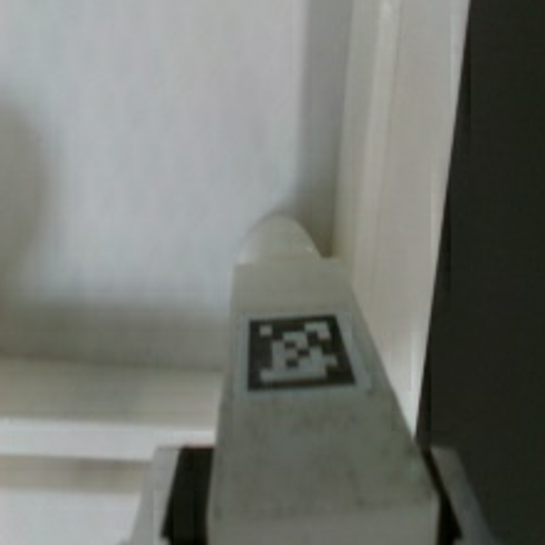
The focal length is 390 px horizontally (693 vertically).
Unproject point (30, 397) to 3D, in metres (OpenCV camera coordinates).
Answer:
(-0.076, 0.022, 0.124)

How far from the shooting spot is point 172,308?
141mm

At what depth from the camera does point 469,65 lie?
14.2cm

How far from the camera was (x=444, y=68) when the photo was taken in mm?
113

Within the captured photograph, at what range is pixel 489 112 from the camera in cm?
14.5

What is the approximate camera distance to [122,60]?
127mm

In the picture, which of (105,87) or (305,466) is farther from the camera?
(105,87)

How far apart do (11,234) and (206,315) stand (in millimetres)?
66

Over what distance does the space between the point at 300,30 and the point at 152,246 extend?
66 mm

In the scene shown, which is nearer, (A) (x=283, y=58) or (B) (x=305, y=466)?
(B) (x=305, y=466)

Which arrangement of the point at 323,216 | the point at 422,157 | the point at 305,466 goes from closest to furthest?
1. the point at 305,466
2. the point at 422,157
3. the point at 323,216

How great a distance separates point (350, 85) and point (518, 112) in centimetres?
6.8

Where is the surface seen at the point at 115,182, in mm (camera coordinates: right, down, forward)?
(-53, -17, 132)

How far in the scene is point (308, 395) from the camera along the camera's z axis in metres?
0.07

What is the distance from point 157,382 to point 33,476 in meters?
0.04

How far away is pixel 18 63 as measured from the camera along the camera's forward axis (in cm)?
12.3

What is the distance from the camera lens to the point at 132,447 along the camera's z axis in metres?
0.12

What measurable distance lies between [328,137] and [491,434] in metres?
0.10

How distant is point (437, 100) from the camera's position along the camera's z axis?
0.12m

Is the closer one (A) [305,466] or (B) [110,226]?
(A) [305,466]

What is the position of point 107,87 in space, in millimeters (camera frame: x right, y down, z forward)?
(-53, -34, 127)

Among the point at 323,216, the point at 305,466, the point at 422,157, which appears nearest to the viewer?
the point at 305,466

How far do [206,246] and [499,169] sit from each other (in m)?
0.11
